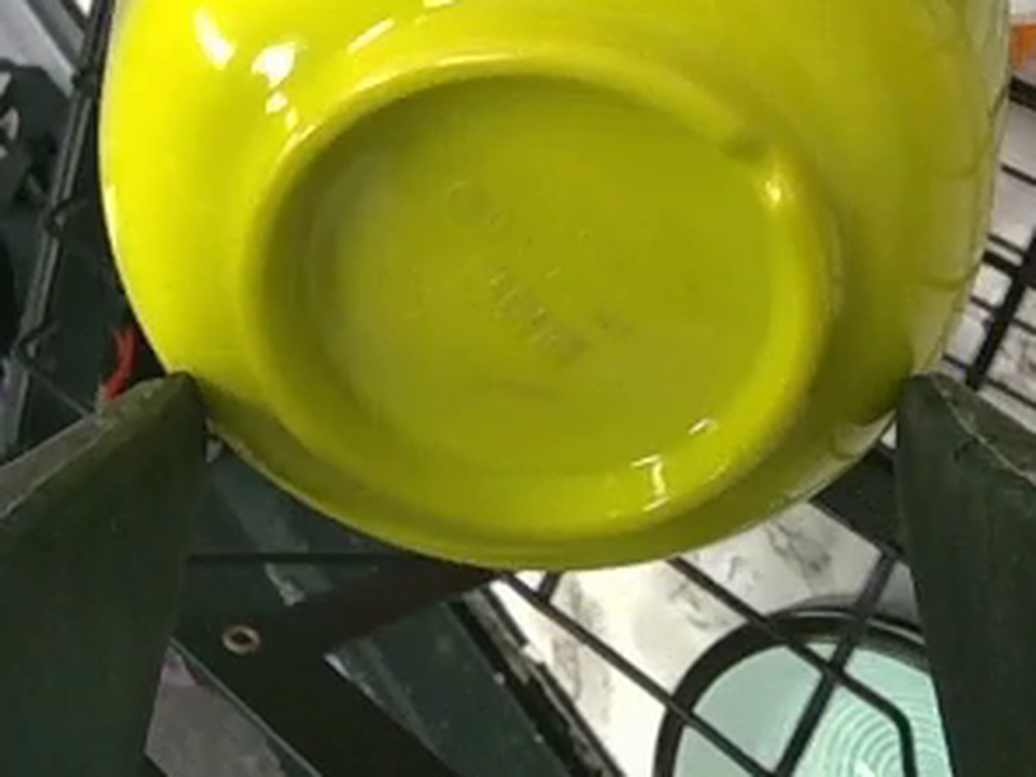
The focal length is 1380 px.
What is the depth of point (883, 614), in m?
0.36
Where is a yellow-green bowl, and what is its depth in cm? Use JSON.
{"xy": [558, 68], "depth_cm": 11.4}
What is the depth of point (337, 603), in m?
0.23
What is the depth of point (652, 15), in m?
0.12
